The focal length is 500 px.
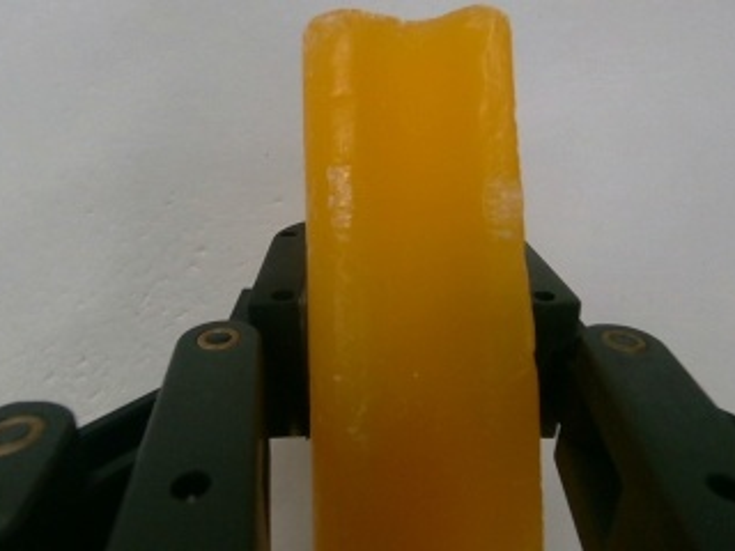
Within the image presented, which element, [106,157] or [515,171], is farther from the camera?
[106,157]

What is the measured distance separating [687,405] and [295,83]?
0.118m

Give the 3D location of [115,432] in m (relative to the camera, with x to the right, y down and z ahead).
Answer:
(-0.036, 0.022, 0.070)

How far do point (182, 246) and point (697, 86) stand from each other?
0.150 m

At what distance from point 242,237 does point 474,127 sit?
7.4 centimetres

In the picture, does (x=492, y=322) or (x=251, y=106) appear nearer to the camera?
(x=492, y=322)

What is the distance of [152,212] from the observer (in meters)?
0.132

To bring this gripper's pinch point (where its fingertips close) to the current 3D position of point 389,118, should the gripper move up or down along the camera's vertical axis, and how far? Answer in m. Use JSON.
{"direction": "up", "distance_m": 0.020}

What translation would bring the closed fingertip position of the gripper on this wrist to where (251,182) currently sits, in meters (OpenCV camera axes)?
(-0.034, -0.020, 0.026)

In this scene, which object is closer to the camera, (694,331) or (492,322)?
(492,322)

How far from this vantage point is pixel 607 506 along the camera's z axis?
0.068m

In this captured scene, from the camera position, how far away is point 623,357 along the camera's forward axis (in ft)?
0.238

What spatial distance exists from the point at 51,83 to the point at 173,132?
0.121 ft

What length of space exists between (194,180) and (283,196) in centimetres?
2.5

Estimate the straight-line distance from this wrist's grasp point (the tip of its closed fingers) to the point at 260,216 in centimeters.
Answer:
4.2

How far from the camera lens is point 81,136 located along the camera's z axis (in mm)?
134

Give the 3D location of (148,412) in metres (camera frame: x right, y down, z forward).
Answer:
(-0.033, 0.020, 0.074)

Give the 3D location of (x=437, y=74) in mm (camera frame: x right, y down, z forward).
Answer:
(11, -32, 80)

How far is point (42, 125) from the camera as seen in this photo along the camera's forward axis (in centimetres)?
13.4

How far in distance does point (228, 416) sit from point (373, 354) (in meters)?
0.023

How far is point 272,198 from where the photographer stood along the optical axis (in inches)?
5.25

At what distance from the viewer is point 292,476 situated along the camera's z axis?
10.9 cm

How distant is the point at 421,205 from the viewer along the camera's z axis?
0.077 m

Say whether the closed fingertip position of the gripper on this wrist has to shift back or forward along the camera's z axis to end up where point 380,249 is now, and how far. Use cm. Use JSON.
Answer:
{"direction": "back", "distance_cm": 3.2}

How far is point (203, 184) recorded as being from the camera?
133mm
